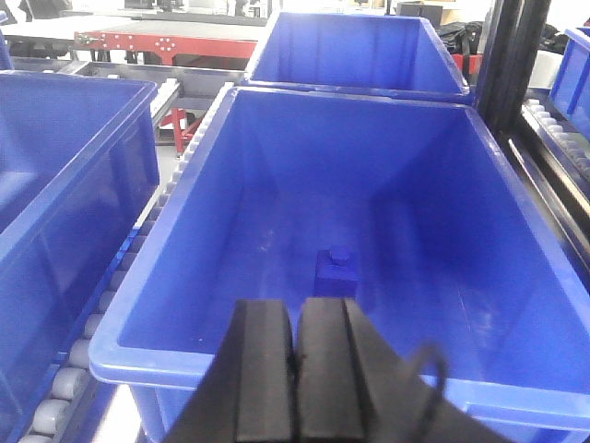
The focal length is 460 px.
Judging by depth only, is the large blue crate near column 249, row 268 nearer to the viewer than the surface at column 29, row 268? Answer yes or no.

No

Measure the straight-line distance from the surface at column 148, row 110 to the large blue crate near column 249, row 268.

10.5 inches

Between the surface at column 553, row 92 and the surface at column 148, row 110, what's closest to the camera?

The surface at column 148, row 110

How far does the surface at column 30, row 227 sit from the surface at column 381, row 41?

32.6 inches

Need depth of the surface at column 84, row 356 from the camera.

19.2 inches

